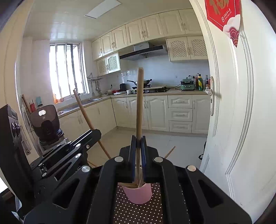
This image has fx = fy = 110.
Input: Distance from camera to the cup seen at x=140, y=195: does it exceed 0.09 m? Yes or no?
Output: yes
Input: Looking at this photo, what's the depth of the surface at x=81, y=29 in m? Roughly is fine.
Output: Roughly 1.4 m from the viewpoint.
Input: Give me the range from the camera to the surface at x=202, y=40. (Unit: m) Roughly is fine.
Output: About 1.2 m from the camera.
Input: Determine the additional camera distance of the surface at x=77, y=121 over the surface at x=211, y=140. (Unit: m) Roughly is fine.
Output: About 0.9 m further away.
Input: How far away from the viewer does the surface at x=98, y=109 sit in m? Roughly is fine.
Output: Around 1.9 m.
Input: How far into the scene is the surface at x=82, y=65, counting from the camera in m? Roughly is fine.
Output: Depth: 2.1 m.
